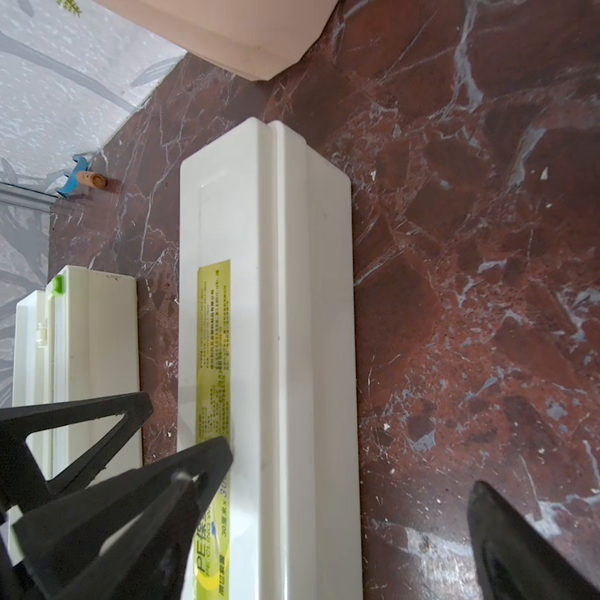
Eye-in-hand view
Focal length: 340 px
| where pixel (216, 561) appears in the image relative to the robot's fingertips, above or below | below |
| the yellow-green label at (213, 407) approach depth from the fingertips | 8 centimetres |
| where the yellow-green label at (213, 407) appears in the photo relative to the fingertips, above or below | above |
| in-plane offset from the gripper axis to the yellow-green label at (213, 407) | left 6 centimetres and down 4 centimetres |
